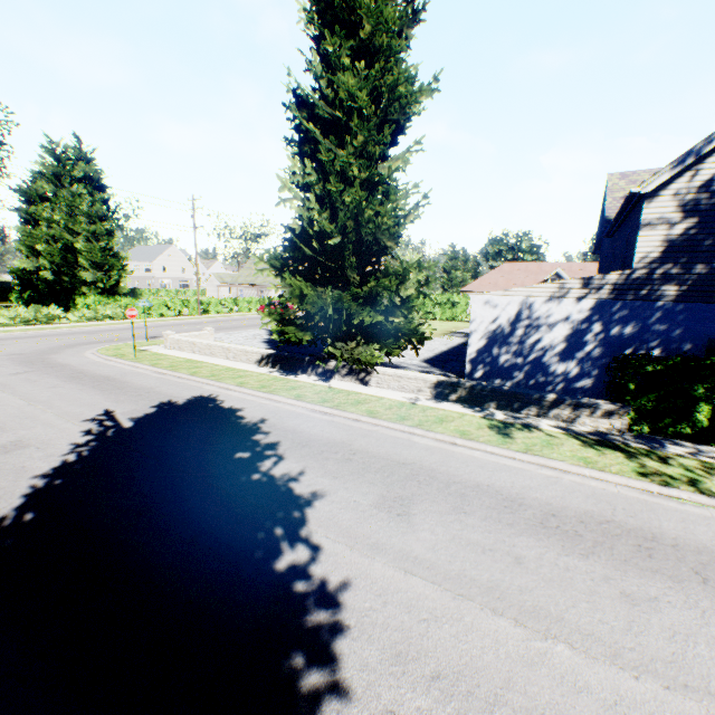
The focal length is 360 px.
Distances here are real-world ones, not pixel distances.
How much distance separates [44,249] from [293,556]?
55771 mm

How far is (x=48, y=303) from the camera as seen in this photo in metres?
42.0

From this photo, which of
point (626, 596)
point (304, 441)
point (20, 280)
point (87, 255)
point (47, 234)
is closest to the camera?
point (626, 596)

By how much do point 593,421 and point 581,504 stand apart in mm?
4236

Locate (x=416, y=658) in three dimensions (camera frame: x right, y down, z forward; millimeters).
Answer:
(599, 3074, 3650)

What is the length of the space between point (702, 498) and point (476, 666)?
591 cm

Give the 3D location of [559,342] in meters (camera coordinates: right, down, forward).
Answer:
(7.33, -0.55, 13.00)

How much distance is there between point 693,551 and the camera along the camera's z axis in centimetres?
531

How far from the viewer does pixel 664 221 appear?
1106cm

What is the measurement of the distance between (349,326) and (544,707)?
38.5ft

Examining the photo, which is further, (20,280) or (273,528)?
(20,280)

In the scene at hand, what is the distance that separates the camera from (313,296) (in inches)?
481

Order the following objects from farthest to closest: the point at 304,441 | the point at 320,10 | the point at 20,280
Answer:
1. the point at 20,280
2. the point at 320,10
3. the point at 304,441

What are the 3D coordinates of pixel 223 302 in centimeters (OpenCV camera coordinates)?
(-1530, -634, 4097)

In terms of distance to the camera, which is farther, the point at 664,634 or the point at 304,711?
the point at 664,634

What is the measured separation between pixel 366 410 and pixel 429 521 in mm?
4987

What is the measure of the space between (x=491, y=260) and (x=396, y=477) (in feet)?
204

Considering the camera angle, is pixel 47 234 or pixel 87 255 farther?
pixel 47 234

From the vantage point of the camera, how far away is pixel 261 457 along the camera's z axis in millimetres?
7766

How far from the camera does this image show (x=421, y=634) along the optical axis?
391cm

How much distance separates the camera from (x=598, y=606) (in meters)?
4.32

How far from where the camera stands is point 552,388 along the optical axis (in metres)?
13.3

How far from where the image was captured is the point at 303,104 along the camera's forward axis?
39.1 feet
